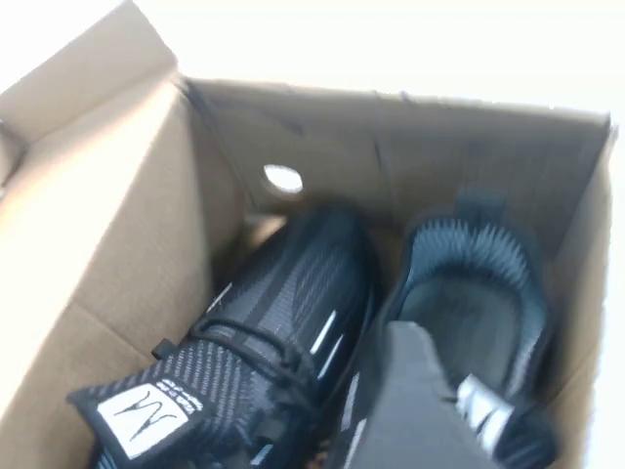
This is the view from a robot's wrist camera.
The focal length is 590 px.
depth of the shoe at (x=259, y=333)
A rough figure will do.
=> Approximately 28 cm
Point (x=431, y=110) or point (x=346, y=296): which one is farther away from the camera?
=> Point (x=346, y=296)
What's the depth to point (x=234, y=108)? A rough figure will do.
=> Approximately 30 cm
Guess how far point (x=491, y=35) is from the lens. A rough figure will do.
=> Approximately 46 cm
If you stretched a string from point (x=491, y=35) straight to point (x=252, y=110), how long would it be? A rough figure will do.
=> Approximately 25 cm
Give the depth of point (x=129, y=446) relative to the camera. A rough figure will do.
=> Approximately 22 cm
